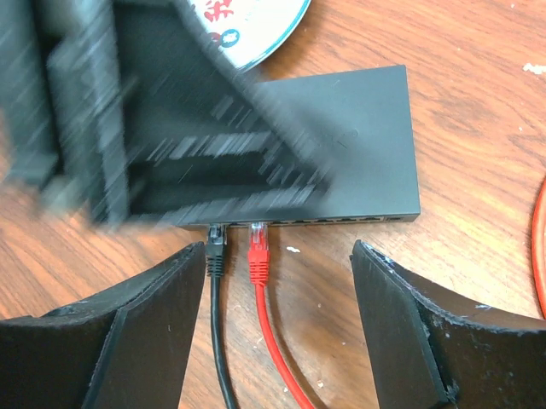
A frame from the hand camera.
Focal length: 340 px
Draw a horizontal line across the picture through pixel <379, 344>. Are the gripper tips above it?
Yes.
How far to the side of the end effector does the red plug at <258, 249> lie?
Left 0.012 metres.
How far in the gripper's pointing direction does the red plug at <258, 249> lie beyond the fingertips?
0.035 metres.
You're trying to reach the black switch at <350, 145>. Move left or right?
Right.
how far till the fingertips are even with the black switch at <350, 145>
0.084 metres.
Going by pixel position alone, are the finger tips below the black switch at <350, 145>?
Yes.
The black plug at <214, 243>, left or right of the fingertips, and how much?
Left 0.042 metres.
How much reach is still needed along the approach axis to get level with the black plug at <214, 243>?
0.045 metres.
